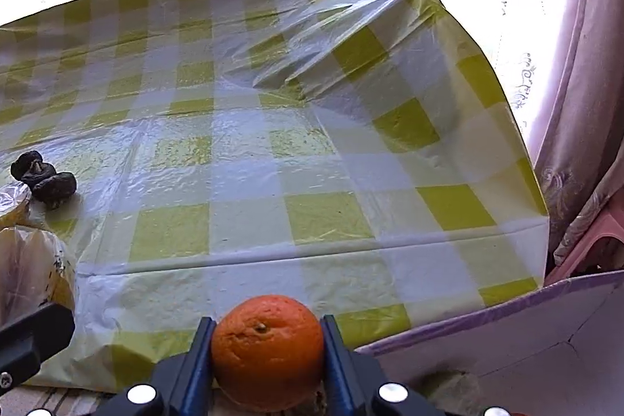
Q1. If I tell someone to run a cable straight from the camera to one object, which needs more cable, the small orange fruit at pixel (269, 343) or the dark fruit at pixel (58, 188)?
a. the small orange fruit b. the dark fruit
A1. b.

Q2. Should the photographer's focus distance for the dark fruit at pixel (58, 188) be set farther or nearer compared with that for the small orange fruit at pixel (269, 343)?
a. nearer b. farther
A2. b.

Q3. A cursor meant for the small orange fruit at pixel (269, 343) was placed on the dark fruit at pixel (58, 188) by mistake. Which direction, as seen in this photo, corrects it: right or left?
a. right b. left
A3. a.

Q4. Suppose the frame gets spun around a half turn. Would the dark fruit at pixel (58, 188) then be to the left or right of the small orange fruit at pixel (269, 343)?
a. left b. right
A4. b.

